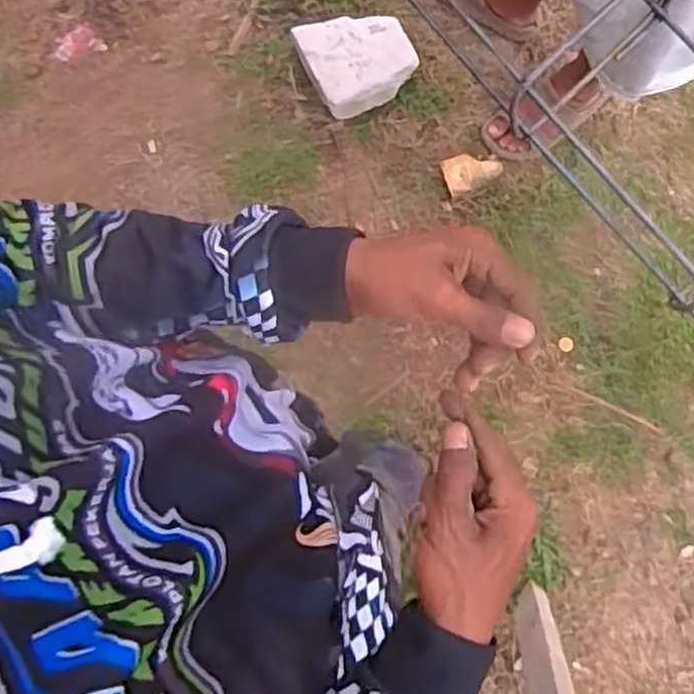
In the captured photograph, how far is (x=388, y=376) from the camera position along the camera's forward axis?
55.56 inches

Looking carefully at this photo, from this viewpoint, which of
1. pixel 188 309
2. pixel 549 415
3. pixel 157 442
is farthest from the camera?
pixel 549 415

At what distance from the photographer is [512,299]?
1.350 feet

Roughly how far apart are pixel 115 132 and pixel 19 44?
0.266 m

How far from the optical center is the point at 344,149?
1450 mm

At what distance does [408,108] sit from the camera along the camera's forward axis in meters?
1.434

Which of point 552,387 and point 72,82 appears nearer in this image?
point 552,387

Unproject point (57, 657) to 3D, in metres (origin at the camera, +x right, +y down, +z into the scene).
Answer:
(-0.081, 0.088, 0.252)

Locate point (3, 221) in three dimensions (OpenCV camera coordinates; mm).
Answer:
(-184, -75, 437)

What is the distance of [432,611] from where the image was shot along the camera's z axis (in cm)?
41.4

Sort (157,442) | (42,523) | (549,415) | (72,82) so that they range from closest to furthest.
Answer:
(42,523) → (157,442) → (549,415) → (72,82)

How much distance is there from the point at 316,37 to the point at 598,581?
1.151 m

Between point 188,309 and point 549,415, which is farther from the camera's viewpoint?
point 549,415

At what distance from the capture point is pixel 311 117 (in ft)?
4.760

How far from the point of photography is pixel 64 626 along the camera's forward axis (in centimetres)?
26.1

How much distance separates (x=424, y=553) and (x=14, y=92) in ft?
4.718

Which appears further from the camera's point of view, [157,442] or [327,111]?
[327,111]

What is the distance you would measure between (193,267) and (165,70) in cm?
122.5

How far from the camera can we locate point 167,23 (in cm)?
150.6

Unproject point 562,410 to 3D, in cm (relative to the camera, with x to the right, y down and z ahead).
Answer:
(41.5, 11.5, 134.0)

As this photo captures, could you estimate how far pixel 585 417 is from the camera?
4.341ft

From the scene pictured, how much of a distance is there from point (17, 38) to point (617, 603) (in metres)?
1.586

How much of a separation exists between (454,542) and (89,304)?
0.244 metres
